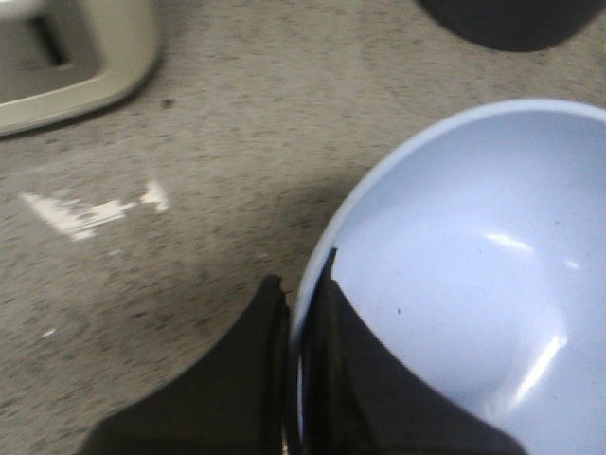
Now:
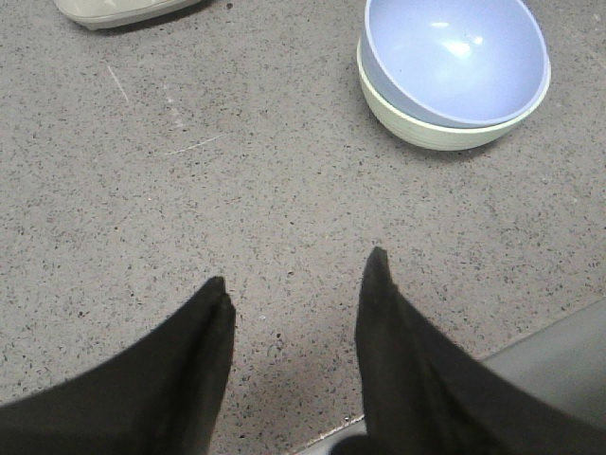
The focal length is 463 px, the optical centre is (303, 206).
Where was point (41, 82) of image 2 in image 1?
out of view
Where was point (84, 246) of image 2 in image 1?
out of view
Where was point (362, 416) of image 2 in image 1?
out of view
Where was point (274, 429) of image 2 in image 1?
out of view
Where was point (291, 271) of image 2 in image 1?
out of view
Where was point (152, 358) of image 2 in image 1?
on the gripper
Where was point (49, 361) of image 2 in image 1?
out of view
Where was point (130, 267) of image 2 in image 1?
out of view
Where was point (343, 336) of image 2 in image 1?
out of view
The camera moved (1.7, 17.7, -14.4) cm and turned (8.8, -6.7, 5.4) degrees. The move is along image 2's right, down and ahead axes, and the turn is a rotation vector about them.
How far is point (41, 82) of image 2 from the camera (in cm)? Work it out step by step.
Match in image 1: out of view, so can't triangulate
Depth by eye: about 39.4 cm
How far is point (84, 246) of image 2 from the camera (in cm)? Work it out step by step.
Match in image 1: out of view, so can't triangulate
Depth by eye: about 32.2 cm
